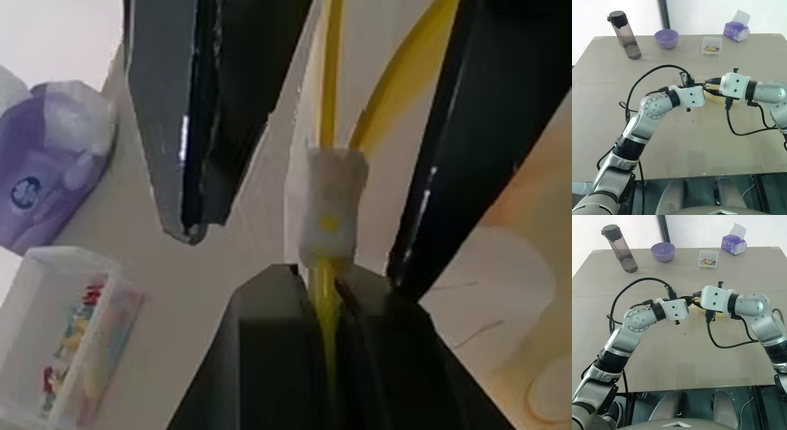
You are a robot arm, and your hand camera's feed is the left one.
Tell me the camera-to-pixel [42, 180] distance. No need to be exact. 60 centimetres
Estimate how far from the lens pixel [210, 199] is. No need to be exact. 8 centimetres
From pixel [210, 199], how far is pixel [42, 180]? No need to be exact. 55 centimetres
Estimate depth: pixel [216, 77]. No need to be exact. 8 centimetres
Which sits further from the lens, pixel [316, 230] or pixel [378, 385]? Pixel [316, 230]
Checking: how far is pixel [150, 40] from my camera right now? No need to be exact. 8 centimetres
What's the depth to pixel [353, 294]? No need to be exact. 8 centimetres
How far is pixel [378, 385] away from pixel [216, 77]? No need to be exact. 3 centimetres
